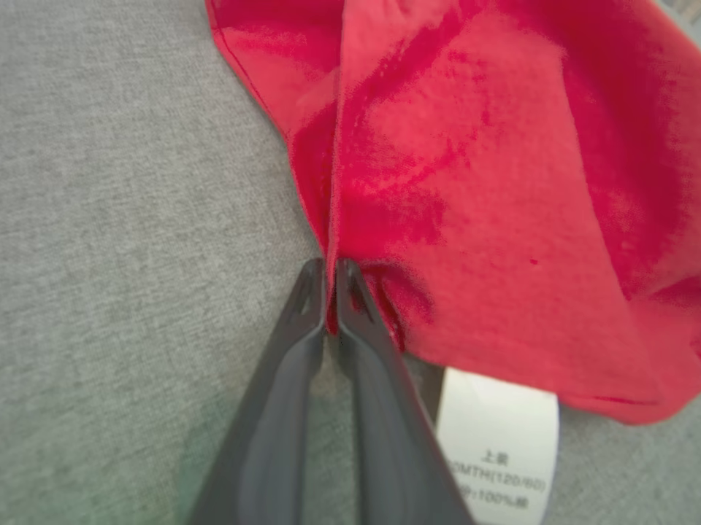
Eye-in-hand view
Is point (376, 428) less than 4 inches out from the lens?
Yep
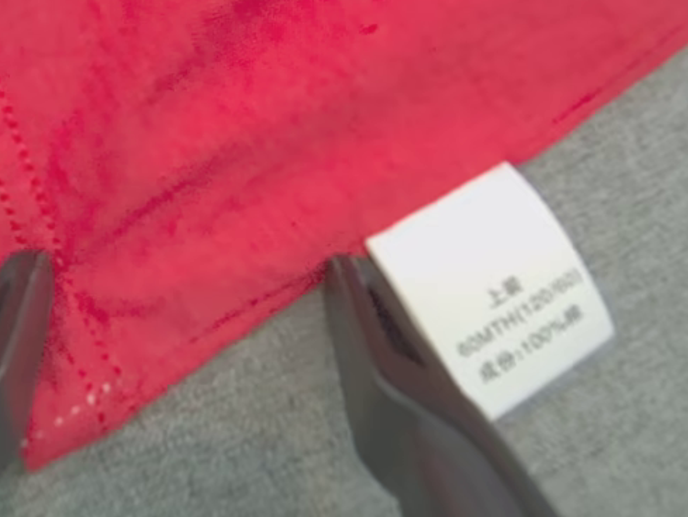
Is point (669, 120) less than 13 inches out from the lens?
Yep
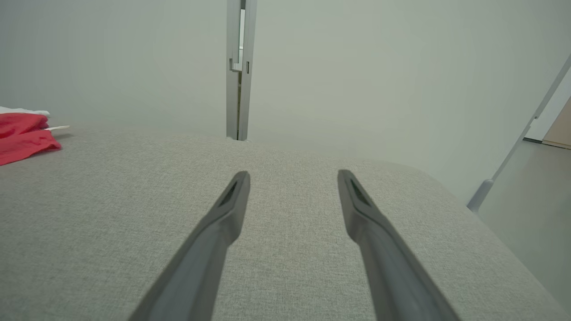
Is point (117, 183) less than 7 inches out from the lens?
Nope
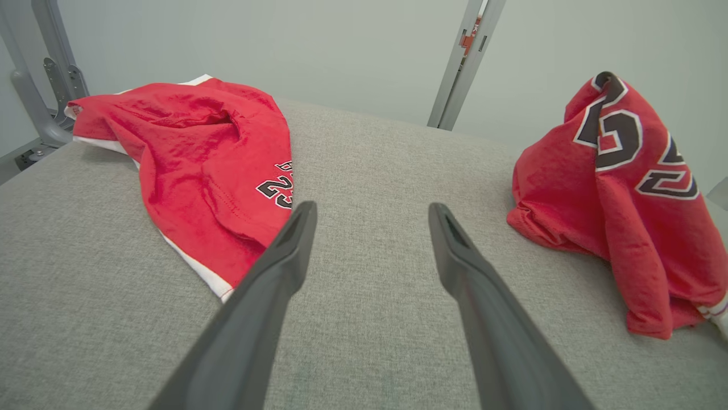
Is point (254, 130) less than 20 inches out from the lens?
Yep
